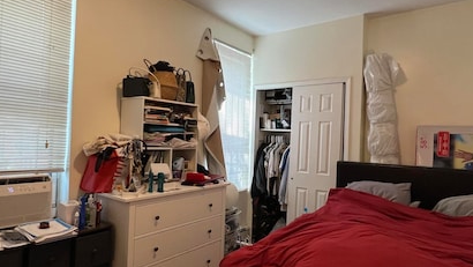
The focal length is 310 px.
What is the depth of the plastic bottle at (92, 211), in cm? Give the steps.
Edge pixels: (92, 194), (91, 227)
True size ≈ 22.1 cm
Size in pixels = sqrt((92 - 91)^2 + (227 - 194)^2) = 33 px
Distance = focal length * true size / size in pixels = 310 * 22.1 / 33 = 207.6 cm
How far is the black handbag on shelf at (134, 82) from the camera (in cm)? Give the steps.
Edge pixels: (121, 84), (151, 84)
True size ≈ 24.3 cm
Size in pixels = 151 - 121 = 30 px
Distance = focal length * true size / size in pixels = 310 * 24.3 / 30 = 251.1 cm
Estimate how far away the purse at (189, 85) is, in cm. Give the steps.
Edge pixels: (189, 72), (189, 103)
True size ≈ 28.4 cm
Size in pixels = 103 - 72 = 31 px
Distance = focal length * true size / size in pixels = 310 * 28.4 / 31 = 284.0 cm
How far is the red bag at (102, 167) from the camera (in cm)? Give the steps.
Edge pixels: (107, 147), (93, 194)
True size ≈ 35.4 cm
Size in pixels = sqrt((107 - 93)^2 + (194 - 147)^2) = 49 px
Distance = focal length * true size / size in pixels = 310 * 35.4 / 49 = 224.0 cm
